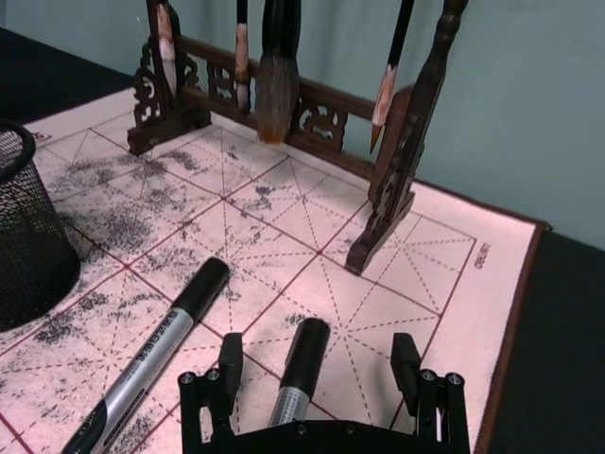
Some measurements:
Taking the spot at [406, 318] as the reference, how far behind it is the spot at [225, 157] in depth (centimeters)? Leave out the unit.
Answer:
12.9
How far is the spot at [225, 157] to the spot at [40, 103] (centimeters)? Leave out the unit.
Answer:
24.9
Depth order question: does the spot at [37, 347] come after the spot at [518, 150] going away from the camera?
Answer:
no
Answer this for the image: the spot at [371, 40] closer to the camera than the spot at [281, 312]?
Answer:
no
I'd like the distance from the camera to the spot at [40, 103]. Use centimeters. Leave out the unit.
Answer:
43.6
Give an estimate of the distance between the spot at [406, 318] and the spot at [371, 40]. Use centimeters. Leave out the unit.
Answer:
25.4
